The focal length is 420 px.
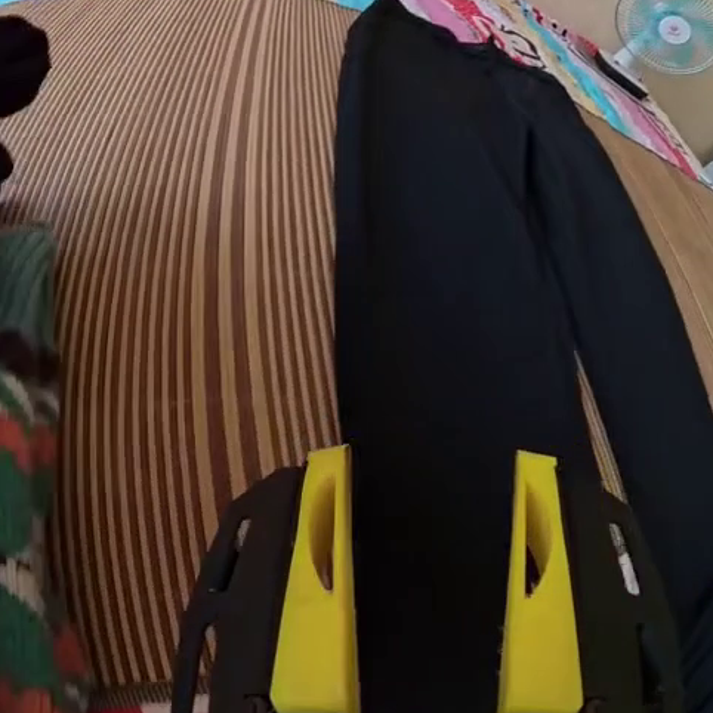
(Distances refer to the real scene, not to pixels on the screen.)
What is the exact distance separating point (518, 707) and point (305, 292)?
0.704 feet

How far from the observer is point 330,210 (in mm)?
272

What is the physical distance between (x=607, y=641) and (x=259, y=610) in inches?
2.65

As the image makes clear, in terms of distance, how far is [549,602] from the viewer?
0.064 meters

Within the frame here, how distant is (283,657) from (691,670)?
45.7cm

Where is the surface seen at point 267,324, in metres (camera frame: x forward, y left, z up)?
(0.218, 0.046, 0.017)

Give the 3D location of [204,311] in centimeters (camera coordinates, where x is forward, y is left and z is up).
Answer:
(21.2, 7.7, 2.5)

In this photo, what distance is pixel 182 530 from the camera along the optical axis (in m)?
0.161

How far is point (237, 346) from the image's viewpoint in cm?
20.8

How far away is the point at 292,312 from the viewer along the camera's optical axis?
225 millimetres

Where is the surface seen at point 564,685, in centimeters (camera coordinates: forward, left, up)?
(4.8, -3.3, -5.3)

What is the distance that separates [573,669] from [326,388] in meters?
0.171

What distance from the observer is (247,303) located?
8.70 inches

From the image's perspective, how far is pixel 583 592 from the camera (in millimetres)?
64

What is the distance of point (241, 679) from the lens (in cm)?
5.8

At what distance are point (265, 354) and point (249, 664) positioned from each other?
0.161 m

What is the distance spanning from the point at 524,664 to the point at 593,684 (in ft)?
0.043

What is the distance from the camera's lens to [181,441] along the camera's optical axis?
180 millimetres
